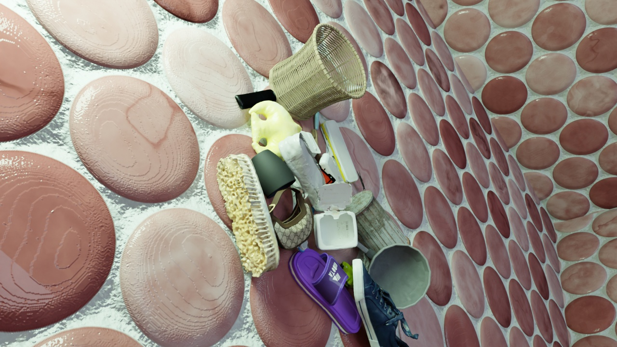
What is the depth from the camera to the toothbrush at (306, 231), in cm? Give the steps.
Opposite edges: (307, 203), (306, 248)
Actual span parallel to the image plane ~ 11.5 cm
Span in the image = sqrt((307 - 306)**2 + (248 - 203)**2) = 45 px
Focal length ~ 440 px
Depth = focal length * actual span / span in the image = 440 * 11.5 / 45 = 112.4 cm
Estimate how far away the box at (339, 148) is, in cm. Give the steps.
Opposite edges: (326, 120), (351, 183)
Actual span parallel to the image plane ~ 21.0 cm
Span in the image = sqrt((351 - 326)**2 + (183 - 120)**2) = 68 px
Depth = focal length * actual span / span in the image = 440 * 21.0 / 68 = 135.9 cm
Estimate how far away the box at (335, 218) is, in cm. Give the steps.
Opposite edges: (329, 184), (338, 250)
Actual span parallel to the image plane ~ 17.0 cm
Span in the image = sqrt((338 - 329)**2 + (250 - 184)**2) = 67 px
Depth = focal length * actual span / span in the image = 440 * 17.0 / 67 = 111.6 cm
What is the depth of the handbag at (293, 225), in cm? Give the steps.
Opposite edges: (290, 187), (290, 250)
Actual span parallel to the image plane ~ 14.7 cm
Span in the image = 250 - 187 = 63 px
Depth = focal length * actual span / span in the image = 440 * 14.7 / 63 = 102.7 cm
